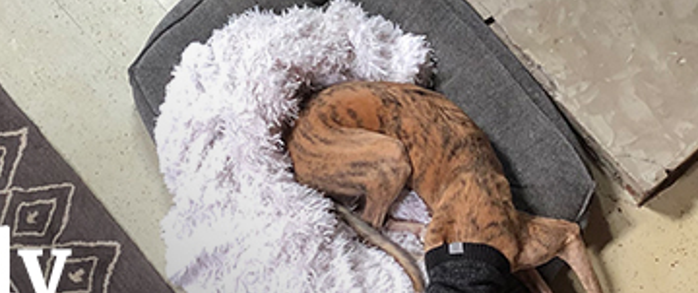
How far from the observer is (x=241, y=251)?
2777 mm

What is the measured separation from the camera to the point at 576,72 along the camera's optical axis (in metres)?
2.78

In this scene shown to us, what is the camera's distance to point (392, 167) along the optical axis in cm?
254

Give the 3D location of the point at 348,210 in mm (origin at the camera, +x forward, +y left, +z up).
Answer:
(2765, 1, -160)

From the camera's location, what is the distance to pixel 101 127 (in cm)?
306

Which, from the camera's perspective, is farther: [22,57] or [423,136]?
[22,57]

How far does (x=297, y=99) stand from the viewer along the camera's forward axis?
276cm

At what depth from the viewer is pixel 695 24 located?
2769 mm

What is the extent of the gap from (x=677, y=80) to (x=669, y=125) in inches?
4.6

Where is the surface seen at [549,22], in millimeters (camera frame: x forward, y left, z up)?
(2824, -516, 319)

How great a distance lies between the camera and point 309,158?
8.74 ft

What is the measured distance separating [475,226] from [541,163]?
309mm

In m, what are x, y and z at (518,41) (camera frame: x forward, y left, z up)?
(2.83, -0.44, 0.27)

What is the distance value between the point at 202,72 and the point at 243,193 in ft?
1.04

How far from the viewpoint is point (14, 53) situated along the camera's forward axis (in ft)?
10.2

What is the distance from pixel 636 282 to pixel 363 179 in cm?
77

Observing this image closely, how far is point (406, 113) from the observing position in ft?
8.48

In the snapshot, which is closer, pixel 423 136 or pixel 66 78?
pixel 423 136

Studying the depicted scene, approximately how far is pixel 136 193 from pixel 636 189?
4.33ft

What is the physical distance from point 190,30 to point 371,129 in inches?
23.3
